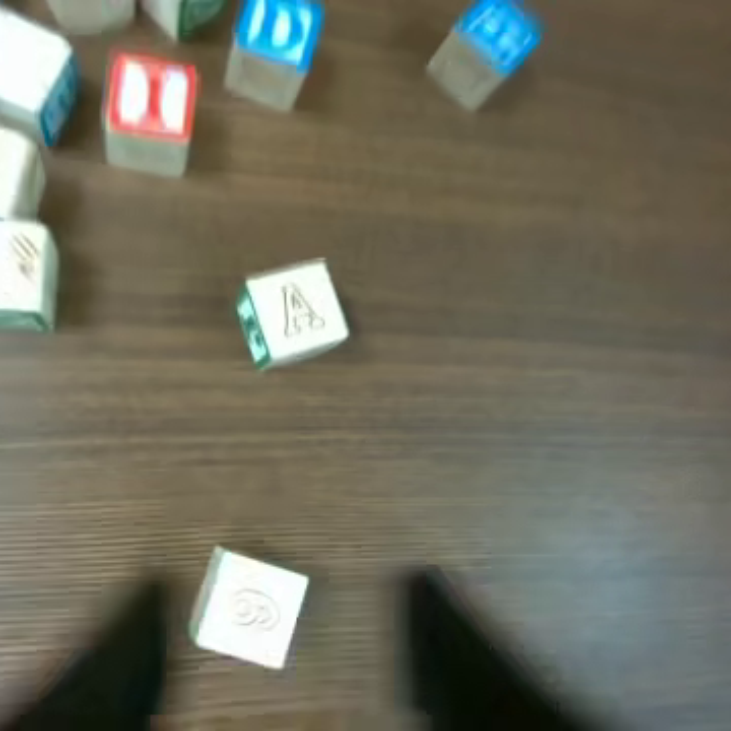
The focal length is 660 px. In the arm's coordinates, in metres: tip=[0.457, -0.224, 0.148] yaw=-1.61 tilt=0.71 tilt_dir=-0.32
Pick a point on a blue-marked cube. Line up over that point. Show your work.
Blue-marked cube: at (289, 33)
Going straight down, the gripper lands at: (198, 546)
Offset right in the picture ≈ 0.023 m
Offset up in the picture ≈ 0.193 m
Picture right, in the arm's axes = (cos(yaw), sin(yaw)) = (cos(-1.61), sin(-1.61)) = (-0.039, -0.999)
Picture up, in the arm's axes = (-sin(yaw), cos(yaw)) = (0.999, -0.039)
Move = offset right × picture right + offset up × picture up = 0.023 × (-0.039, -0.999) + 0.193 × (0.999, -0.039) = (0.192, -0.031) m
New position = tip + move = (0.457, -0.224) + (0.192, -0.031) = (0.649, -0.255) m
Distance to move = √(0.192² + (-0.031)²) = 0.194 m
Lined up before moving (within 0.02 m)? 0.194 ≥ 0.02, so no
